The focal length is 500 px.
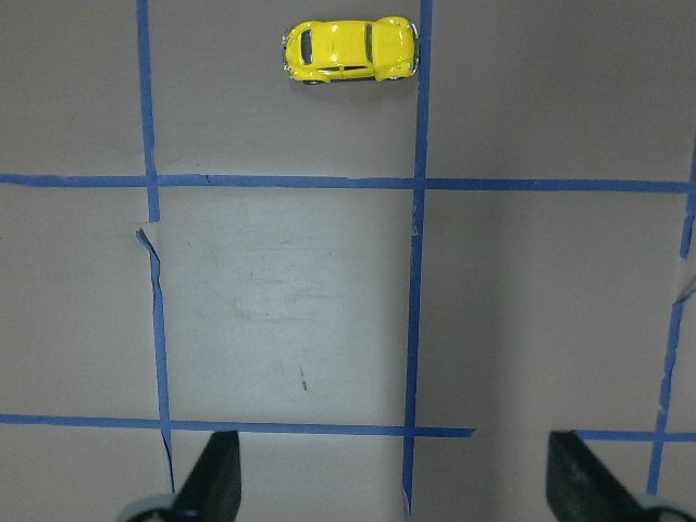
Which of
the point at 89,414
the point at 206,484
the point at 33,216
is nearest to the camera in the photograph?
the point at 206,484

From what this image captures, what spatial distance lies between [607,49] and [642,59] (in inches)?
1.23

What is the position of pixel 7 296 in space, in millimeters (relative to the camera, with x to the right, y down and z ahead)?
(-330, 32, 482)

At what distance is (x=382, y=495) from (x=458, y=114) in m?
0.376

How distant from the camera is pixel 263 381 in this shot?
1.609 feet

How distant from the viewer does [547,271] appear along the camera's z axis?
0.463 metres

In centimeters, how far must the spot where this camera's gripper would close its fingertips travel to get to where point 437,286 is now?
31.7

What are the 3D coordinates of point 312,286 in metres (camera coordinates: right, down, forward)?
(-0.036, 0.022, 0.472)

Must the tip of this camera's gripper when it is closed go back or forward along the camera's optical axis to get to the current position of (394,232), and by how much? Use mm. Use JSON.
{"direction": "forward", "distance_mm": 300}

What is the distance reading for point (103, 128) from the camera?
0.451 meters

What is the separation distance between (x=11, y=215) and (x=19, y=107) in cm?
9.9

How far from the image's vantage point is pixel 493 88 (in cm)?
43.6

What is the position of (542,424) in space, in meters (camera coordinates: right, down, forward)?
(0.186, 0.157, 0.490)

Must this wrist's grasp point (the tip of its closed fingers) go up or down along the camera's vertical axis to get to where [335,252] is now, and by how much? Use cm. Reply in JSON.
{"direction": "up", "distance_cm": 6.7}

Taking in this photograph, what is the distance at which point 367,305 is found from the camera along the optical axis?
47.4 cm

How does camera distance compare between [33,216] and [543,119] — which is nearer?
[543,119]

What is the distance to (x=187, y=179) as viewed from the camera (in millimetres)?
457

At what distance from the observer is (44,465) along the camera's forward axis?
514 mm

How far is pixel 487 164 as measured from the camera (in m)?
0.447

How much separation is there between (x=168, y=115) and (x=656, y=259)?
1.504 feet

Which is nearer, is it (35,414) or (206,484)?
(206,484)

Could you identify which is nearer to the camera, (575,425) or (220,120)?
(220,120)

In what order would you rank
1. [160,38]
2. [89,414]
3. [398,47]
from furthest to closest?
[89,414] > [160,38] > [398,47]

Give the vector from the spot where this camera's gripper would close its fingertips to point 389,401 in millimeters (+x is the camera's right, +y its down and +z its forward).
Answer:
(25, 78, 330)

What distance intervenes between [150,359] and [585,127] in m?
0.454

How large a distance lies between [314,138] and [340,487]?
0.343 m

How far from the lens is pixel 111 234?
1.537ft
